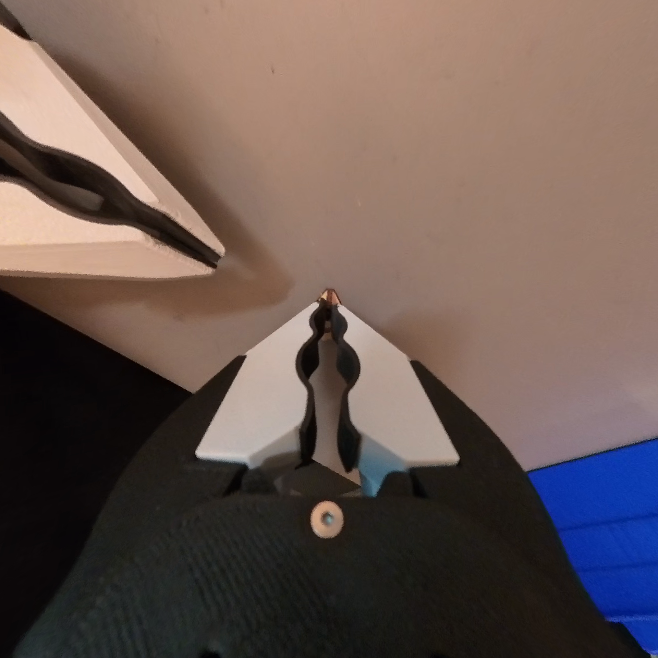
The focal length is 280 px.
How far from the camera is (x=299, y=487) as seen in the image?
423 millimetres

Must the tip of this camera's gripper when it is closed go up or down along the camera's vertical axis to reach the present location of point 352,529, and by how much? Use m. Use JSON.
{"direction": "down", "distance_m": 0.050}

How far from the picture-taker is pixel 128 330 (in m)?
0.18

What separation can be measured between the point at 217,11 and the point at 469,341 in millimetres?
190

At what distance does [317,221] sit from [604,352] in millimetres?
196

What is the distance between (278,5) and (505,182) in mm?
108

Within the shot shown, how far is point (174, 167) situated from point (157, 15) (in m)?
0.05

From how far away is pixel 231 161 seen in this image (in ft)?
0.40

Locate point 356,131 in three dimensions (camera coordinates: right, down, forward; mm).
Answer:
(11, -80, 112)

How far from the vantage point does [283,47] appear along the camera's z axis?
0.323ft

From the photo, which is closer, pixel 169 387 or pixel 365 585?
pixel 365 585

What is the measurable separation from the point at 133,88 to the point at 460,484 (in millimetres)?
171

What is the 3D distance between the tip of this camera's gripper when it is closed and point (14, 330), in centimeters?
19.7

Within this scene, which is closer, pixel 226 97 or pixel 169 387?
pixel 226 97

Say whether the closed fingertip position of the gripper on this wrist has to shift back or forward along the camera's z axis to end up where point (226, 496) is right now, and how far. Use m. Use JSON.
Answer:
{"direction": "back", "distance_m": 0.095}

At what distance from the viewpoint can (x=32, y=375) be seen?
17.0 centimetres

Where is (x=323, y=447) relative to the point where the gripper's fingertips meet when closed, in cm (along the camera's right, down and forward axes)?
(-0.5, 12.8, 11.0)

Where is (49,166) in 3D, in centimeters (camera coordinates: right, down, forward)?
(-7.4, -4.3, 7.3)

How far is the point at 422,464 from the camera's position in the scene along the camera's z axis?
0.06 meters

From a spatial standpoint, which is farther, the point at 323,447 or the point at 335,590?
the point at 323,447

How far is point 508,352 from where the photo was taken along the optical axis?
7.07 inches

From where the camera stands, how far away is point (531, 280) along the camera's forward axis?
0.15 metres

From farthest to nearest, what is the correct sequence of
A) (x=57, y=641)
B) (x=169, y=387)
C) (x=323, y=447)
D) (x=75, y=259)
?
(x=323, y=447), (x=169, y=387), (x=75, y=259), (x=57, y=641)

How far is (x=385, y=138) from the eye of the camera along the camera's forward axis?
0.11 metres

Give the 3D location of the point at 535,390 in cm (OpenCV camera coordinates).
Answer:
(14.9, 4.4, 20.0)

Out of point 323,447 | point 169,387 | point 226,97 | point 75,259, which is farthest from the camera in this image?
point 323,447

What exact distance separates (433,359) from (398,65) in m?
0.15
